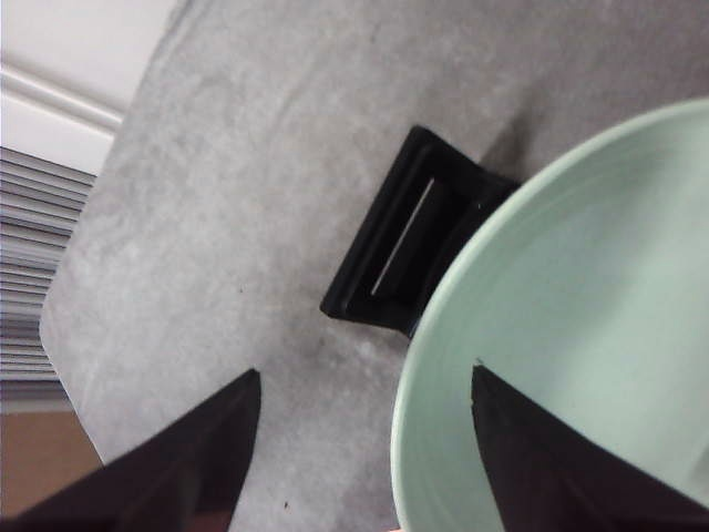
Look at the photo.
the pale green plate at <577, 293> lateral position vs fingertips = 78 mm right
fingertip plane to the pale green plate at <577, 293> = 64 mm
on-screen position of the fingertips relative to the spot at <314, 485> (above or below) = above
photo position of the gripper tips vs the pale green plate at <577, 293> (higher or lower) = lower
